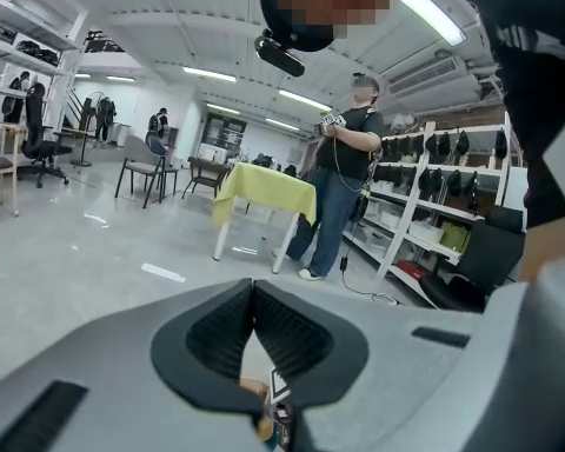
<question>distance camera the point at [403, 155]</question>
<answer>220 cm</answer>
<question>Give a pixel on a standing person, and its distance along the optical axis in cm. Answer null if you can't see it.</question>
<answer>[341, 190], 133 cm</answer>
